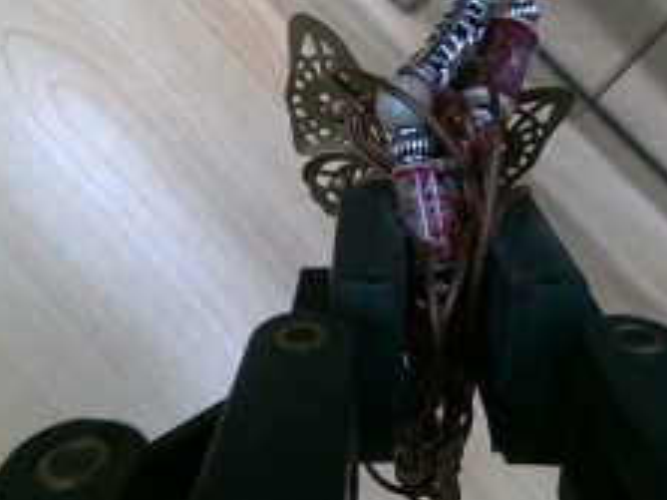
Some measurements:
What depth does the camera see the surface at <270, 112> at (millimeters)? Roughly is fine. 194
the surface at <237, 16> further than 400 millimeters from cam
Write 1 for yes and 0 for no. 0
Give the depth of the surface at <638, 408> relative to the camera. (Unit: millimeters) Roughly is fine. 60
At what distance from the camera does the surface at <462, 477> appear (millimeters)? Roughly is fine. 196
how much farther is the surface at <647, 61> compared to the surface at <444, 55>
(Unit: millimeters) Roughly is fine. 91
